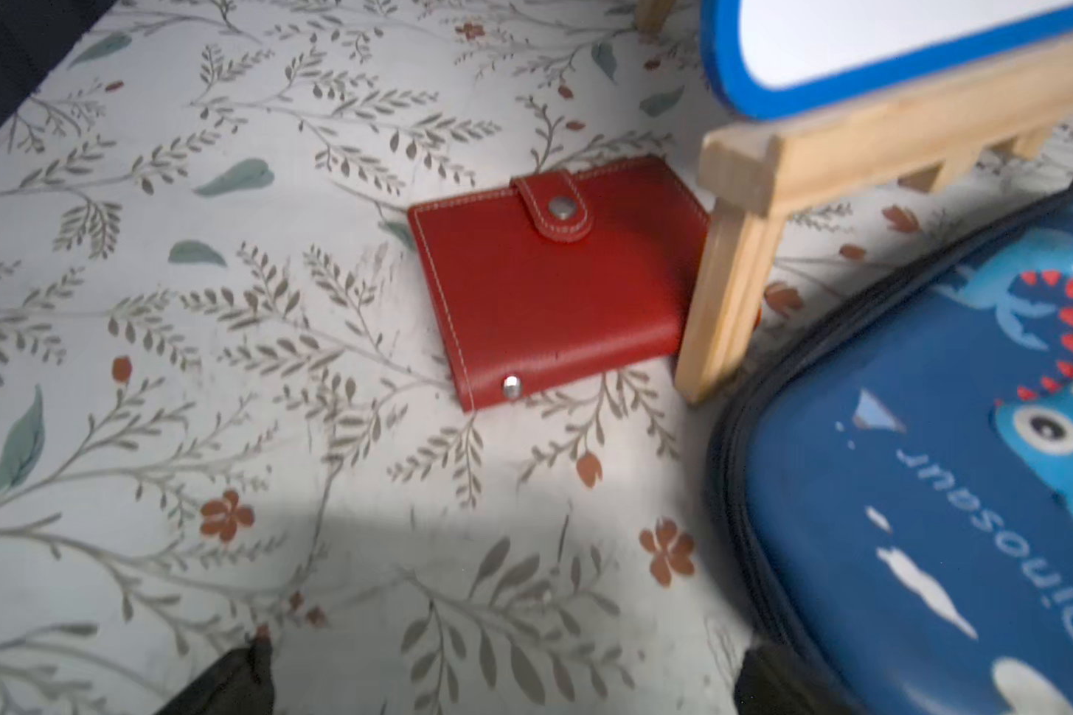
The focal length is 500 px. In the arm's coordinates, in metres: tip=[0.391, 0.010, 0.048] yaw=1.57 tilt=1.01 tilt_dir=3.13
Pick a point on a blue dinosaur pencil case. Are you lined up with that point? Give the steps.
Blue dinosaur pencil case: pixel (957, 466)
Going straight down, the gripper lands at: (493, 679)
Gap right in the picture ≈ 0.105 m
Gap up in the picture ≈ 0.038 m
Picture right, in the arm's axes = (cos(yaw), sin(yaw)) = (cos(1.57), sin(1.57)) = (0.001, 1.000)
Picture up, in the arm's axes = (-sin(yaw), cos(yaw)) = (-1.000, 0.001)
Move = gap right · picture right + gap up · picture up = 0.105 · (0.001, 1.000) + 0.038 · (-1.000, 0.001) = (-0.038, 0.105) m
Goal = tip + move = (0.391, 0.010) + (-0.038, 0.105) = (0.353, 0.115) m
Distance to move = √((-0.038)² + 0.105²) = 0.112 m
Lined up (within 0.02 m)? 0.112 ≥ 0.02, so no
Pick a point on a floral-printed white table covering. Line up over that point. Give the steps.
Floral-printed white table covering: pixel (136, 444)
Going straight down, the gripper lands at: (493, 679)
Gap right in the picture ≈ -0.104 m
Gap up in the picture ≈ 0.056 m
Picture right, in the arm's axes = (cos(yaw), sin(yaw)) = (cos(1.57), sin(1.57)) = (0.001, 1.000)
Picture up, in the arm's axes = (-sin(yaw), cos(yaw)) = (-1.000, 0.001)
Move = gap right · picture right + gap up · picture up = -0.104 · (0.001, 1.000) + 0.056 · (-1.000, 0.001) = (-0.056, -0.104) m
Goal = tip + move = (0.391, 0.010) + (-0.056, -0.104) = (0.335, -0.094) m
Distance to move = √((-0.056)² + (-0.104)²) = 0.118 m
Lined up already (within 0.02 m)? 0.118 ≥ 0.02, so no
